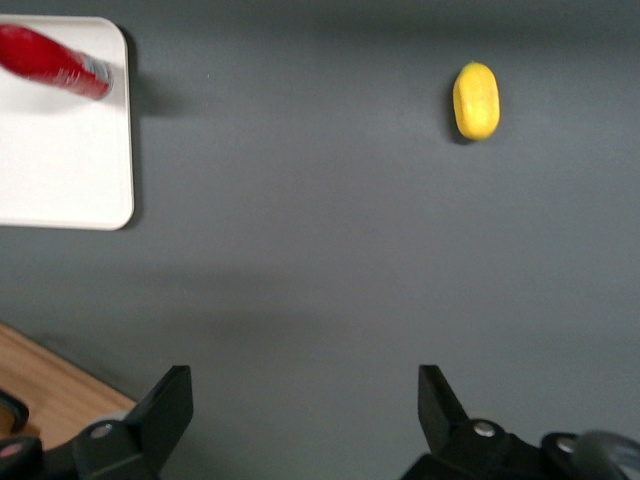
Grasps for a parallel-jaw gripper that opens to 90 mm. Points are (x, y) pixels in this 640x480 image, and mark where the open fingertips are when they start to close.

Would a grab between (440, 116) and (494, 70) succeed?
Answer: Yes

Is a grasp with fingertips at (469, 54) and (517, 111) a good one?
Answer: No

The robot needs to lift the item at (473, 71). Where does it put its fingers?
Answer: [[439, 89], [504, 120]]

